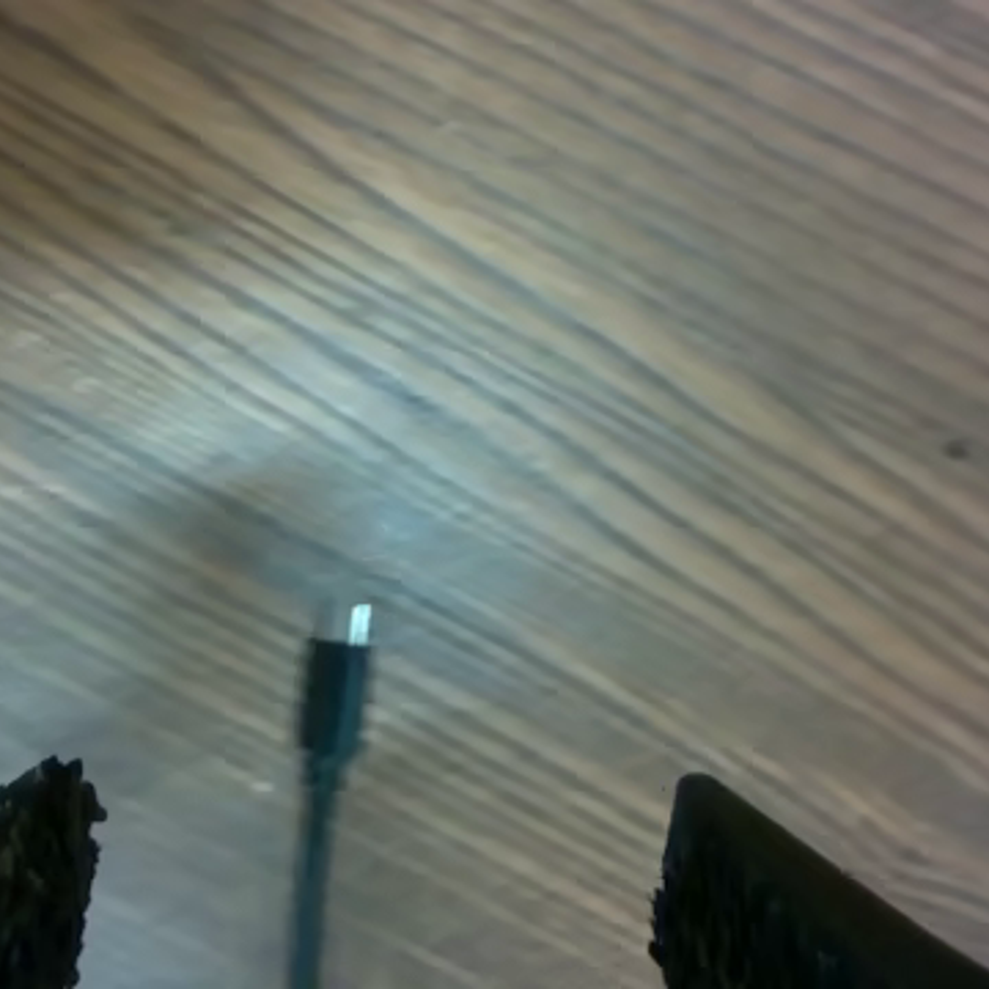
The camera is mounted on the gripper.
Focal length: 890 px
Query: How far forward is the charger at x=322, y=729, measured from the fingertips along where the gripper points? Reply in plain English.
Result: For the fingertips to be even with the charger at x=322, y=729, the arm must advance 6 cm.
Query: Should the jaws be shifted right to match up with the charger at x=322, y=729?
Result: nope
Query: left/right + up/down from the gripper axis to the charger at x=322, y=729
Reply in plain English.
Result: The sideways and vertical offset from the gripper's axis to the charger at x=322, y=729 is 1 cm left and 4 cm down.
